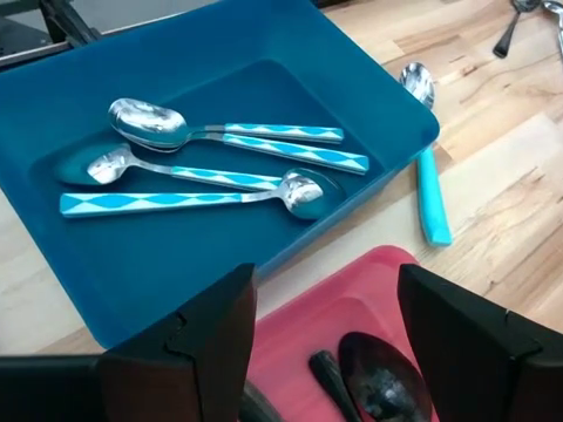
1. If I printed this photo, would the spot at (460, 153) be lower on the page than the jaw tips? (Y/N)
N
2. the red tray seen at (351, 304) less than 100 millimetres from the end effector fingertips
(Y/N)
N
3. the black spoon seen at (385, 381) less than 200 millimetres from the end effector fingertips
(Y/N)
Y
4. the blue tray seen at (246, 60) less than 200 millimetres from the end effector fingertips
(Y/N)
N
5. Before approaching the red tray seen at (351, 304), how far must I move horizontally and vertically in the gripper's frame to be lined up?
right by 30 millimetres, down by 96 millimetres
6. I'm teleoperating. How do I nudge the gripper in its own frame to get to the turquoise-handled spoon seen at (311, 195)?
right by 3 millimetres, down by 30 millimetres, forward by 182 millimetres
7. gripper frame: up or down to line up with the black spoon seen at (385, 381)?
down
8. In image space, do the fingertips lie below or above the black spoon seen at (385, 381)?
above
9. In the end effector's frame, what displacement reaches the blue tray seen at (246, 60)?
left by 54 millimetres, up by 70 millimetres, forward by 279 millimetres
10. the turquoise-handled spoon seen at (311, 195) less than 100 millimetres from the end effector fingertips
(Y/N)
N
